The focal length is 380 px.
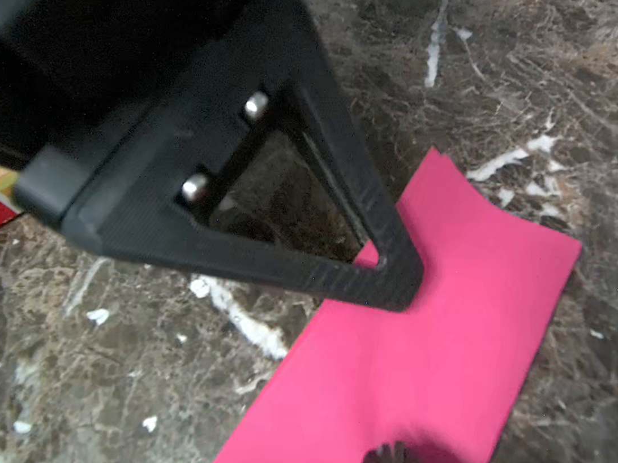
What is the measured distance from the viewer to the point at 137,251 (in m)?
0.08

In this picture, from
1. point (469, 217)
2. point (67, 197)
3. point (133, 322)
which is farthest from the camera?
point (133, 322)

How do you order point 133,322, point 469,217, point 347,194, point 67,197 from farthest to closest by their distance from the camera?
point 133,322, point 469,217, point 347,194, point 67,197

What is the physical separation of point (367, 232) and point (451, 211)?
0.04 meters

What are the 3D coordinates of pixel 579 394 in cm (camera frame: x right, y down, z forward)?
(7.4, 4.2, 9.0)

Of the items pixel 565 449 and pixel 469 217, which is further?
pixel 469 217

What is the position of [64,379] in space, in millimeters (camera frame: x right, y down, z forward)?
(-77, 45, 140)

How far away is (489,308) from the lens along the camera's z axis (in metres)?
0.11

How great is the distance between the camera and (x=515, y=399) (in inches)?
3.71

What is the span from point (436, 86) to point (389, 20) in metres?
0.06

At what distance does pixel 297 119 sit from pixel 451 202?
0.06 metres

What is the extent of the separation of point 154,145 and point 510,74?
153mm

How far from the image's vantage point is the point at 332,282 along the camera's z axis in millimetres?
97

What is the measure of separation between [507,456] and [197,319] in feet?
0.34

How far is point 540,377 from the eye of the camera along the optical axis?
9.5 centimetres

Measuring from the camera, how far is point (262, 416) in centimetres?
11.1

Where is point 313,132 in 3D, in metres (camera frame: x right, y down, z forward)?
(0.002, -0.023, 0.097)

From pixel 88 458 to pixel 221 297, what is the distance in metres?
0.06

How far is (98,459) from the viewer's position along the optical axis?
0.12 meters

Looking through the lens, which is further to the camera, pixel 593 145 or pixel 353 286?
pixel 593 145

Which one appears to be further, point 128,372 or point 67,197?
point 128,372

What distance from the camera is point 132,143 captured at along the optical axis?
0.08m

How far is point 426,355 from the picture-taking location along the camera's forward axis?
0.11 m
